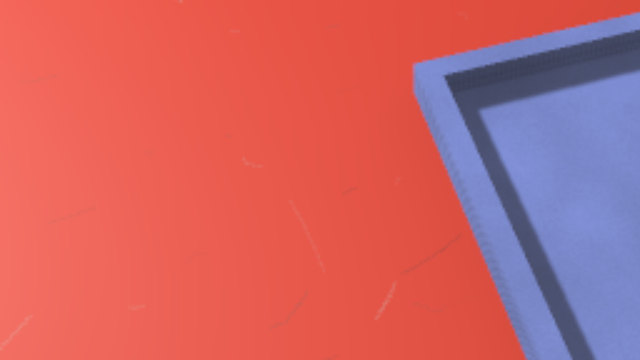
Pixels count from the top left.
> For this image, determine the depth of point column 623, row 28. Report lengths in centimetres. Format: JSON
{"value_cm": 22.2}
> Tell me how far it is between point column 503, row 93 and point column 548, row 148. Report lengths in centimetres. Format: JSON
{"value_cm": 2.3}
> How far back from the lens is point column 43, row 268 (centimetres)? Format: JSON
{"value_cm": 20.8}
> Estimate how far from the lens point column 503, row 93 is. Report lengths in centimetres. Format: JSON
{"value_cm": 22.3}
> Check: point column 301, row 131 nearer than 43 cm to camera? Format: JSON
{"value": true}
> Camera-to-point column 548, row 148 range (centimetres)? Format: JSON
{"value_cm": 21.0}
